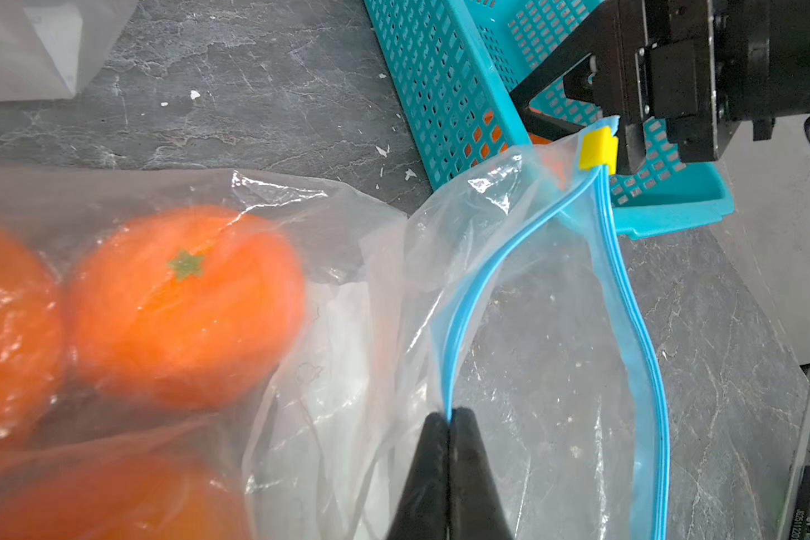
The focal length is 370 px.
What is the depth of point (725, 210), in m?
0.28
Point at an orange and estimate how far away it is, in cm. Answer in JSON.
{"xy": [188, 292], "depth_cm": 13.7}
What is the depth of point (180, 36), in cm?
21.9
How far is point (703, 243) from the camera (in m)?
0.52
